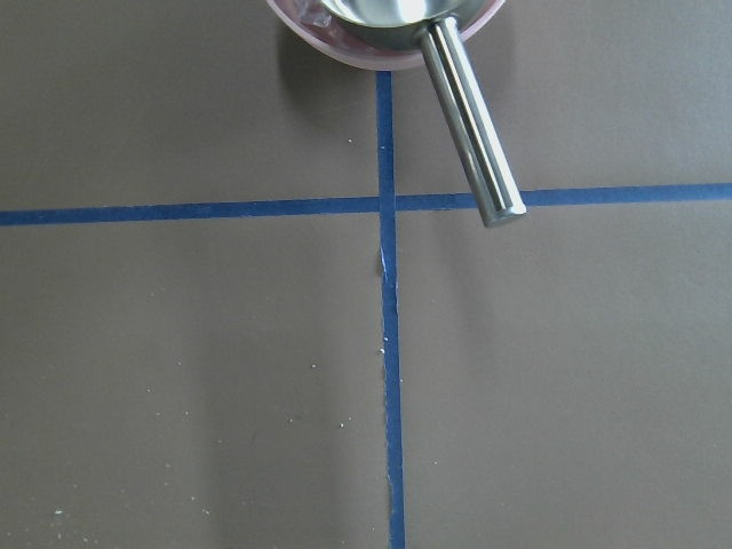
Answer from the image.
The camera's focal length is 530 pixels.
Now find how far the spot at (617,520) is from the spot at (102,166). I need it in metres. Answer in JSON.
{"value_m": 0.406}

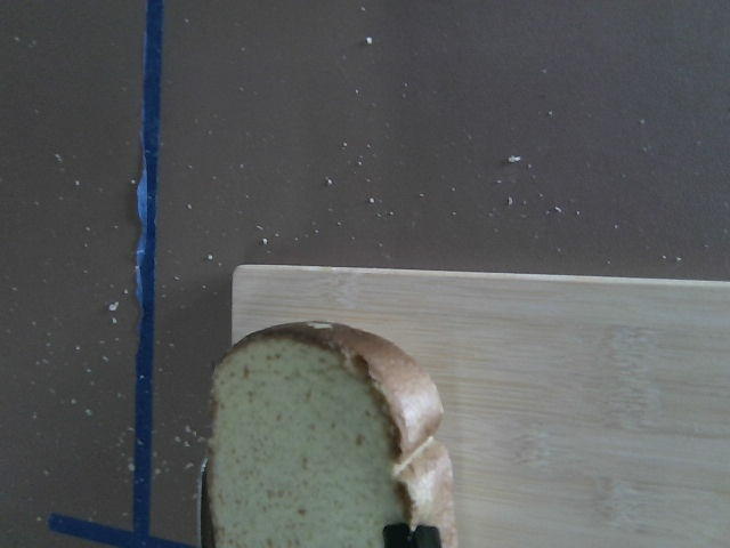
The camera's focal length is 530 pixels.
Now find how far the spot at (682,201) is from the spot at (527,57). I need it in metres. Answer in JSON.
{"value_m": 0.083}

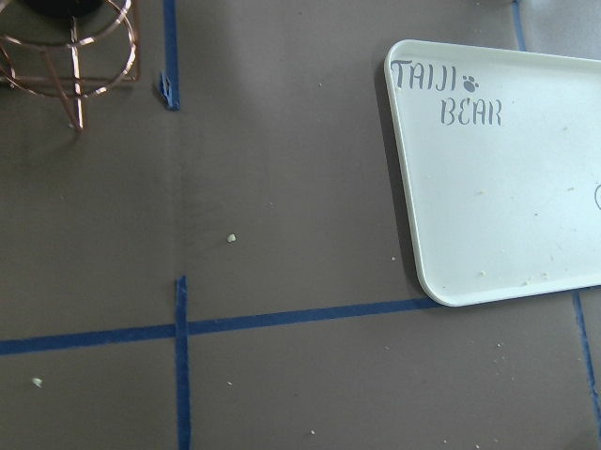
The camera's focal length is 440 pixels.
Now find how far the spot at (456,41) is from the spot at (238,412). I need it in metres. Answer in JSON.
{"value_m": 0.428}

